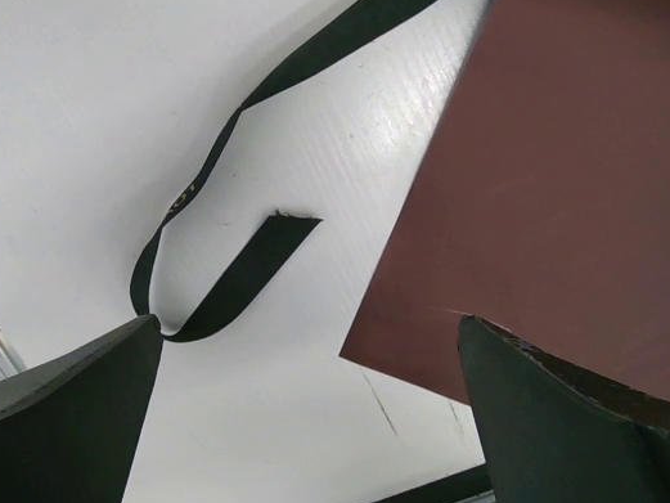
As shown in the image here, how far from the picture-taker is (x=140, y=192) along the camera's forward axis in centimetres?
29.6

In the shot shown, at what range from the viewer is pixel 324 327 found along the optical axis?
314 mm

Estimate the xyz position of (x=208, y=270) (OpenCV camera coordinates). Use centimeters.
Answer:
(-7.8, 1.1, 30.7)

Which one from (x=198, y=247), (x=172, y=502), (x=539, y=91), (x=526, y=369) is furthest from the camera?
(x=172, y=502)

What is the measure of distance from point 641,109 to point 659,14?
4.4cm

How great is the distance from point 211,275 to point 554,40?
0.739 ft

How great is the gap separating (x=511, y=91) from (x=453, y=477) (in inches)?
9.55

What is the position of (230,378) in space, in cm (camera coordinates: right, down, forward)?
(-6.8, 8.0, 32.4)

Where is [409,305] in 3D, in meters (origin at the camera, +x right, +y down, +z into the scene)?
(0.042, 0.031, 0.309)

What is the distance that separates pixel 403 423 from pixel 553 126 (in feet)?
0.644

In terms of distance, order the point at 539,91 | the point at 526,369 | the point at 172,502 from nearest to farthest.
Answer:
the point at 526,369 → the point at 539,91 → the point at 172,502

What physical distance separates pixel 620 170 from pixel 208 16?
0.234m

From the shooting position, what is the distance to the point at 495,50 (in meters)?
0.271

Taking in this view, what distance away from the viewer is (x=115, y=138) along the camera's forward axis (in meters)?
0.288

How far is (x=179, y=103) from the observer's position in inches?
11.17

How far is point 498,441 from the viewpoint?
4.76 inches

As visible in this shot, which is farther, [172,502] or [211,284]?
[172,502]

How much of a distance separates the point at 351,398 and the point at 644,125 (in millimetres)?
224

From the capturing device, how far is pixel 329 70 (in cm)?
27.9

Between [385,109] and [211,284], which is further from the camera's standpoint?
[211,284]

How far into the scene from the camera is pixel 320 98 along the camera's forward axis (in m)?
0.283

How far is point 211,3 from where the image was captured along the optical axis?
0.888ft

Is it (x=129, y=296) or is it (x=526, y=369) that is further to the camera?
(x=129, y=296)
